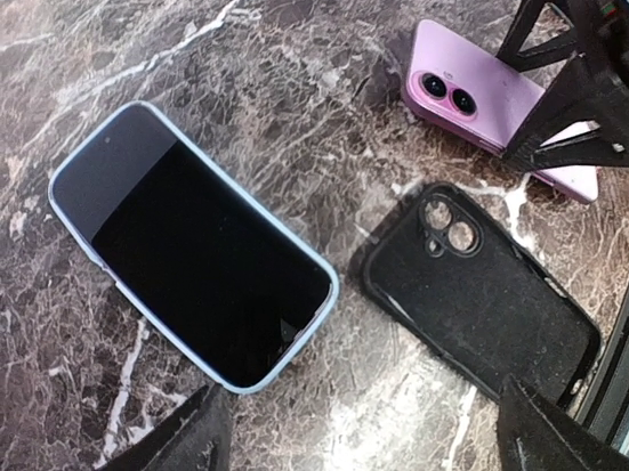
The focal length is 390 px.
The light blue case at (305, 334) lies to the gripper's left.
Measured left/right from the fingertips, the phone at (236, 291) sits 2 inches left.
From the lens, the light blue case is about 7 inches away.
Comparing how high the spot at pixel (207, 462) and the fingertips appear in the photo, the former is lower.
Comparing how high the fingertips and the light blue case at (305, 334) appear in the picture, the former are lower.
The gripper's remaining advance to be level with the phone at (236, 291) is 3 inches.
